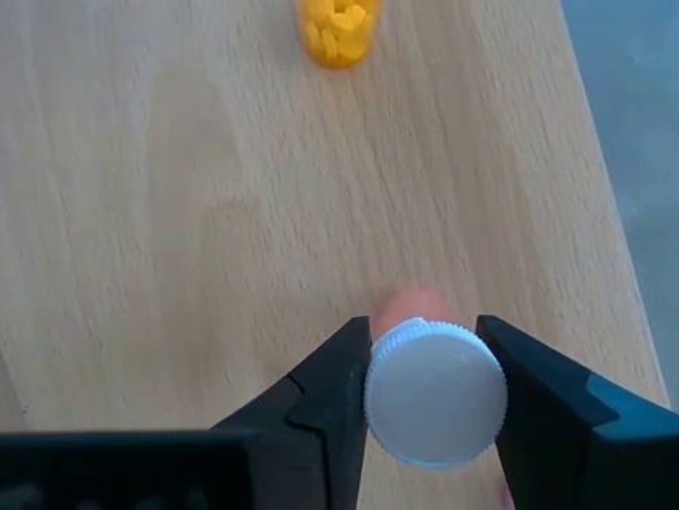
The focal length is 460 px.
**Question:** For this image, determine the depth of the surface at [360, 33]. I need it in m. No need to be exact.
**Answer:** That's 0.13 meters.

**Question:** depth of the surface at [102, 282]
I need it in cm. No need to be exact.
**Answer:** Maybe 14 centimeters.

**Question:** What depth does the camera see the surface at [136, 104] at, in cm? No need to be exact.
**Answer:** About 14 centimeters from the camera.

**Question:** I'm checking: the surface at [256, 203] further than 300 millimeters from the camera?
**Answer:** no

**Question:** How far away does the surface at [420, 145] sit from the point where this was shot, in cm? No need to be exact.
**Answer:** Depth: 15 centimeters.

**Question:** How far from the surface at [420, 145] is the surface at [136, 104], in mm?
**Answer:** approx 86 millimeters

